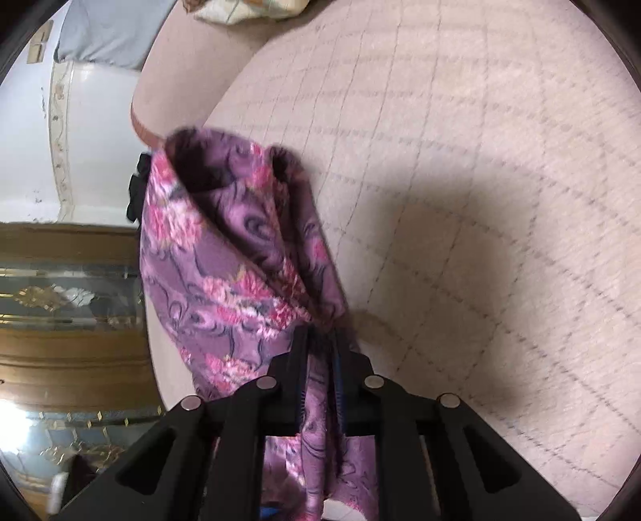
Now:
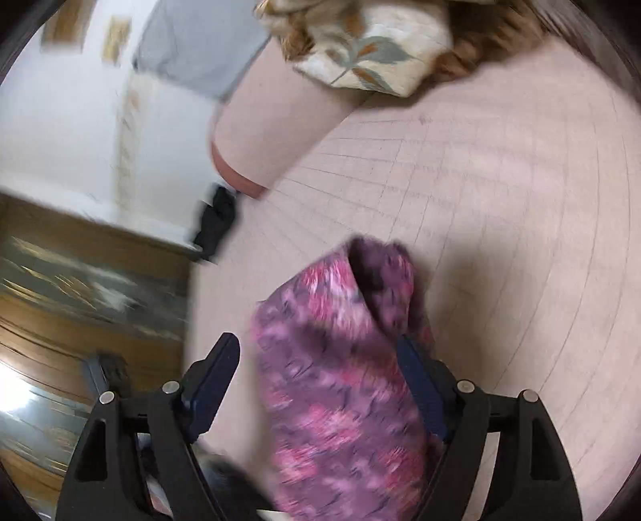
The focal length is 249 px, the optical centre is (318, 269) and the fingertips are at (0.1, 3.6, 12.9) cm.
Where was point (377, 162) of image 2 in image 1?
[273, 80]
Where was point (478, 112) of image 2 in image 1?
[374, 4]
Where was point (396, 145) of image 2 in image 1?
[291, 58]
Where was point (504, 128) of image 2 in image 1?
[403, 9]
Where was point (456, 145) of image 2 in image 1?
[348, 36]
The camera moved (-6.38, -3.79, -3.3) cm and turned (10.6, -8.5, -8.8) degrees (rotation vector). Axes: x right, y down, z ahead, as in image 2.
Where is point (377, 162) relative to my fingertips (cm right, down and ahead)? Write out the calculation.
Same point in image 1: (273, 80)
Lens distortion: too large to triangulate
Depth by eye ≈ 30.0 cm
Right of the camera ≈ 7.8 cm
Down from the camera ≈ -14.1 cm
Offset = (right, down, depth) − fingertips = (7.8, -14.1, 30.0) − (0.1, 3.6, 12.9) = (7.7, -17.7, 17.1) cm
Is that point where the fingertips would close? no
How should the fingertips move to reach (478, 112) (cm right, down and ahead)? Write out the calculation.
Same point in image 1: (374, 4)
Lens distortion: too large to triangulate
Depth by eye ≈ 18.2 cm
Right of the camera ≈ 16.9 cm
Down from the camera ≈ -16.6 cm
Offset = (right, down, depth) − fingertips = (16.9, -16.6, 18.2) − (0.1, 3.6, 12.9) = (16.8, -20.2, 5.3) cm
Is that point where the fingertips would close? no
